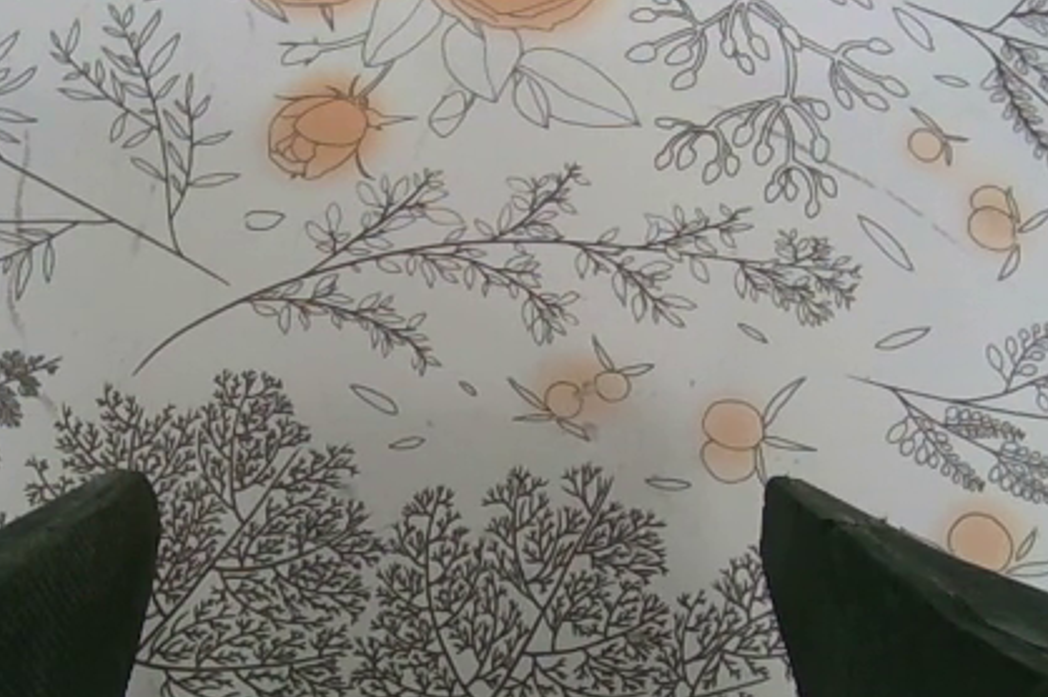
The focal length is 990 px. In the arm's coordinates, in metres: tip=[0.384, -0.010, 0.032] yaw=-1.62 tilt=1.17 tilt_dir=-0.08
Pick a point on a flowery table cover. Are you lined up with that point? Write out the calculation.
Flowery table cover: pixel (465, 169)
Going straight down, the gripper lands at: (447, 513)
Offset right in the image ≈ 0.003 m
Offset up in the image ≈ 0.063 m
Image right, in the arm's axes = (cos(yaw), sin(yaw)) = (cos(-1.62), sin(-1.62)) = (-0.049, -0.999)
Image up, in the arm's axes = (-sin(yaw), cos(yaw)) = (0.999, -0.049)
Move = offset right · image right + offset up · image up = 0.003 · (-0.049, -0.999) + 0.063 · (0.999, -0.049) = (0.063, -0.006) m
Goal = tip + move = (0.384, -0.010) + (0.063, -0.006) = (0.447, -0.016) m
Distance to move = √(0.063² + (-0.006)²) = 0.063 m
Lined up (within 0.02 m)? 0.063 ≥ 0.02, so no
